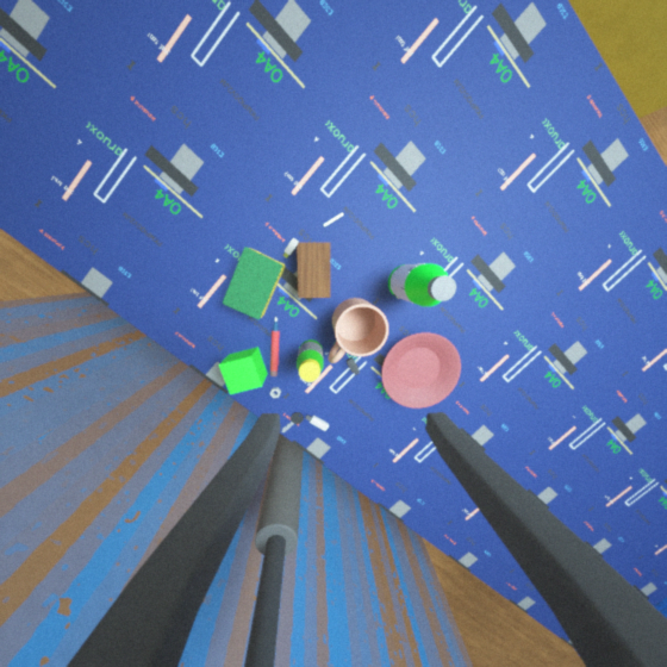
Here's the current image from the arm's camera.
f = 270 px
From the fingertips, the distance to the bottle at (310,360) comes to two hundred sixty-seven millimetres.
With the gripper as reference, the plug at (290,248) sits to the left.
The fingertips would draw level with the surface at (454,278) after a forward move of three hundred sixty-four millimetres.
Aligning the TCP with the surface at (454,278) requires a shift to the right.
